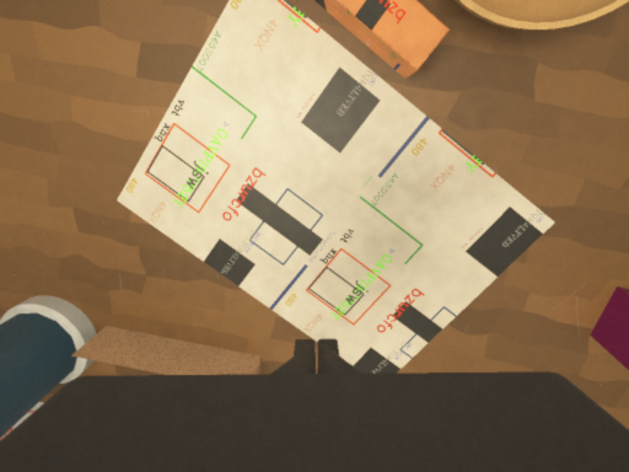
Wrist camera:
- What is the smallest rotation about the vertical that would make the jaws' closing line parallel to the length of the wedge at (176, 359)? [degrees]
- 10 degrees
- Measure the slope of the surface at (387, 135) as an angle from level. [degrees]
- 0 degrees
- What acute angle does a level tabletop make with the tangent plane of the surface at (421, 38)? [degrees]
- 0 degrees
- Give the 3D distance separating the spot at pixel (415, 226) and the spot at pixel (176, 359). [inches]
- 9.5 inches
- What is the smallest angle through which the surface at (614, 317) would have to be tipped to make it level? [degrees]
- 90 degrees
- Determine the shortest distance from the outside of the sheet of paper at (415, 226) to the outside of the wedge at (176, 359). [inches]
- 1.9 inches
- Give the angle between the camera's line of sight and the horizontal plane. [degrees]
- 71 degrees
